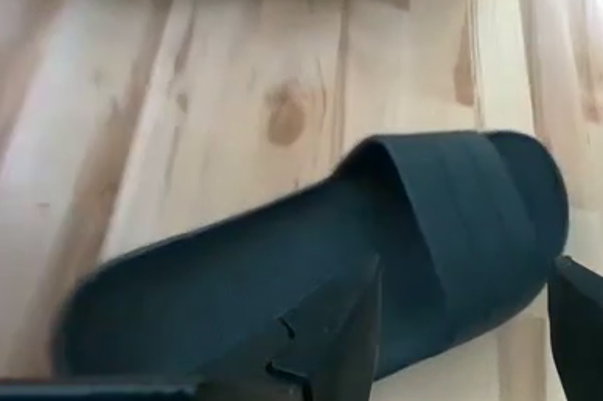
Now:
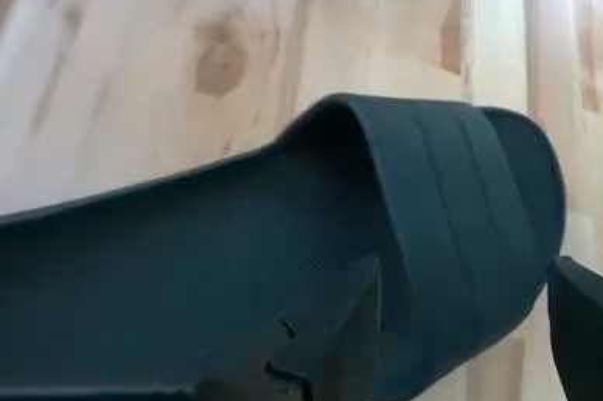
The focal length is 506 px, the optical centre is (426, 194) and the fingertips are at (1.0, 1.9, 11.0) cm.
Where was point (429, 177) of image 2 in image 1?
[447, 193]
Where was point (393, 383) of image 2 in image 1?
[423, 347]
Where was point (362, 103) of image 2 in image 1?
[391, 140]
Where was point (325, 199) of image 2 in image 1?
[371, 213]
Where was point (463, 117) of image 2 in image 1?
[470, 142]
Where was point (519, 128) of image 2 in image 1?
[521, 145]
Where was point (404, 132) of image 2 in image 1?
[425, 159]
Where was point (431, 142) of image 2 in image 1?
[446, 165]
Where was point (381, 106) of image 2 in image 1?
[405, 141]
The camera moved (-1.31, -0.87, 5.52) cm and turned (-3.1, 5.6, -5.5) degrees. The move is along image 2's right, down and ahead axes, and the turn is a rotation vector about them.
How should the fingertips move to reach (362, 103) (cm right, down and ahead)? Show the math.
In image 1: (391, 140)
Lens distortion: small
Without the rotation = (391, 140) rotated by (3.1, -5.6, 5.5) degrees = (347, 106)
Parallax in x = 347 - 362 = -15 px
Pixels from centre = 347 - 426 = -79 px
Depth = (focal length * move right - pixels from centre * move ahead) / parallax = (506 * (-1.31) - (-79) * 5.52) / (-15) = (-662.86 - (-436.08)) / (-15) = -226.78 / (-15) = 15.1 cm
Right of the camera = (x - centre x) * depth / focal length = (362 - 426) * 15.1 / 506 = -1.9 cm
Down from the camera = (y - centre y) * depth / focal length = (103 - 194) * 15.1 / 506 = -2.7 cm
From the fingertips = (right, down, depth) - fingertips = (-1.9, -2.7, 15.1) - (1.0, 1.9, 11.0) = (-2.9, -4.6, 4.1) cm
Between the fingers? no
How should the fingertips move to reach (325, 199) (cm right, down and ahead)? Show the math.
In image 1: (371, 213)
Lens distortion: small
Without the rotation = (371, 213) rotated by (3.1, -5.6, 5.5) degrees = (320, 178)
Parallax in y = 178 - 199 = -21 px
Pixels from centre = 178 - 194 = -16 px
Depth = (focal length * move down - pixels from centre * move ahead) / parallax = (506 * (-0.87) - (-16) * 5.52) / (-21) = (-440.22 - (-88.32)) / (-21) = -351.9 / (-21) = 16.8 cm
Right of the camera = (x - centre x) * depth / focal length = (325 - 426) * 16.8 / 506 = -3.4 cm
Down from the camera = (y - centre y) * depth / focal length = (199 - 194) * 16.8 / 506 = 0.2 cm
From the fingertips = (right, down, depth) - fingertips = (-3.4, 0.2, 16.8) - (1.0, 1.9, 11.0) = (-4.4, -1.7, 5.8) cm
Between the fingers? no
